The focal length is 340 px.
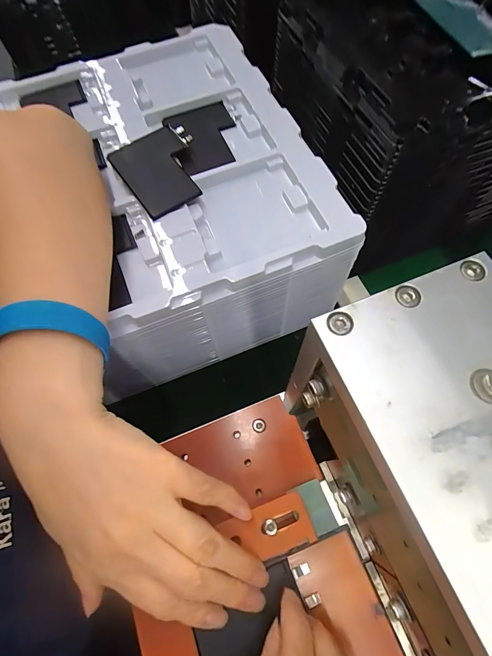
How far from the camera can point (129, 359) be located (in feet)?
0.950

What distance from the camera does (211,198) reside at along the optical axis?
303 millimetres

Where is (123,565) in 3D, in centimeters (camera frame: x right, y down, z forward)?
(-6.1, 11.9, 17.1)

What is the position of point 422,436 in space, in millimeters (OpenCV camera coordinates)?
(58, 36, 113)

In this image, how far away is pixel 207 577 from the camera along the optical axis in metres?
0.181

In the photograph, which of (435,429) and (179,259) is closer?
(435,429)

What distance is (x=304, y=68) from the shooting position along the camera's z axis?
0.334m

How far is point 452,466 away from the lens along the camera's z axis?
0.109m

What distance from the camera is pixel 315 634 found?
173 mm

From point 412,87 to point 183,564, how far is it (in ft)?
1.310

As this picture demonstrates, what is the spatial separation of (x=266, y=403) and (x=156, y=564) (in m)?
0.117

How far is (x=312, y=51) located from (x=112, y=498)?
38.5 cm

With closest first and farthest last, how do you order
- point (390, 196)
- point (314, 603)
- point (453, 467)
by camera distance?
point (453, 467) < point (314, 603) < point (390, 196)

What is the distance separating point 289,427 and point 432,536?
0.454 ft

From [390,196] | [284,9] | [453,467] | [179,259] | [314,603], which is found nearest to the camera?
[453,467]

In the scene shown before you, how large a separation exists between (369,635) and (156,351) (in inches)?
9.37

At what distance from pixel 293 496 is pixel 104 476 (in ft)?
0.374

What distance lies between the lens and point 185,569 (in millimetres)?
177

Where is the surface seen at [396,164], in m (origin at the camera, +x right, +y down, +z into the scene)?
(0.121, -0.131, 0.274)

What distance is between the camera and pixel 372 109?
0.266 metres

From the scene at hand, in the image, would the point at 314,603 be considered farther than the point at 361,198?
No

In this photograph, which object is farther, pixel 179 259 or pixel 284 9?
pixel 284 9

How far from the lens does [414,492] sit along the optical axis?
110 mm
